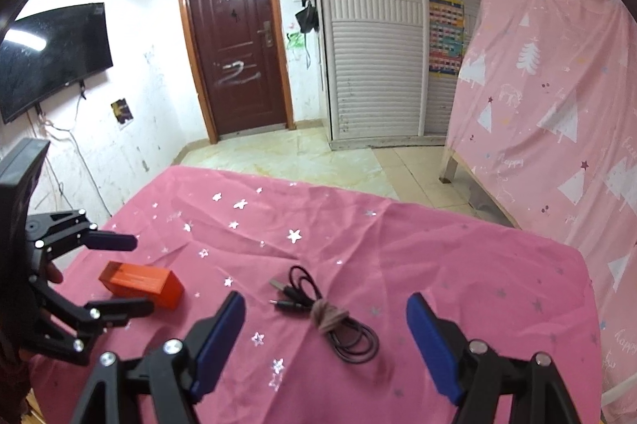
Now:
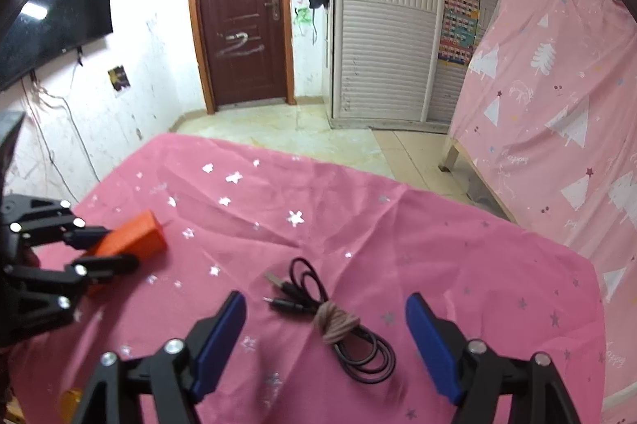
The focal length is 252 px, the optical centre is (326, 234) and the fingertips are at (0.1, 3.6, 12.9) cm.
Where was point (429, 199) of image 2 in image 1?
[413, 210]
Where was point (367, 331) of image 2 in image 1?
[354, 321]
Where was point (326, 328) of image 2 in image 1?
[320, 321]
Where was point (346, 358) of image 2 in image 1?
[337, 343]
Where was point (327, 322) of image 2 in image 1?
[321, 315]
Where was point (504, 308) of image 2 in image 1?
[483, 298]
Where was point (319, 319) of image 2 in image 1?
[314, 314]
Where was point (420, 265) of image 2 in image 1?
[402, 266]
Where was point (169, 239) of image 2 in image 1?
[187, 259]
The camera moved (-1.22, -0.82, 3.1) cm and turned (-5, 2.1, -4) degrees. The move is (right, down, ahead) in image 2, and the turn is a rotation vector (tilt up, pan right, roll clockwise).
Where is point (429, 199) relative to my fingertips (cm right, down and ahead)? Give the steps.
Same point in image 1: (413, 210)
Lens distortion: too large to triangulate
Depth by eye ≈ 19.6 cm
Right of the camera ≈ 8.6 cm
Down from the camera ≈ -2.9 cm
From the fingertips = (right, down, depth) - fingertips = (8.6, -2.9, 19.6) - (0.1, 3.6, 12.9) = (8.5, -6.5, 6.7) cm
Between the fingers? no
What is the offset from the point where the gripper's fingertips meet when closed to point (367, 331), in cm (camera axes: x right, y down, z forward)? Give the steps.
Same point in image 1: (354, 321)
Lens distortion: small
Corrected for the turn = (354, 321) rotated by (5, -2.1, 4) degrees = (339, 298)
Parallax in y = 298 - 331 = -33 px
Pixels from centre = 298 - 234 = 64 px
Depth = (focal length × move down - pixels from centre × move ahead) / parallax = (252 × (-0.82) - 64 × 3.1) / (-33) = (-206.64 - 198.4) / (-33) = -405.04 / (-33) = 12.3 cm
Right of the camera ≈ 2.1 cm
Down from the camera ≈ 5.1 cm
From the fingertips = (right, down, depth) - fingertips = (2.1, 5.1, 12.3) - (0.1, 3.6, 12.9) = (2.0, 1.5, -0.6) cm
Between the fingers? maybe
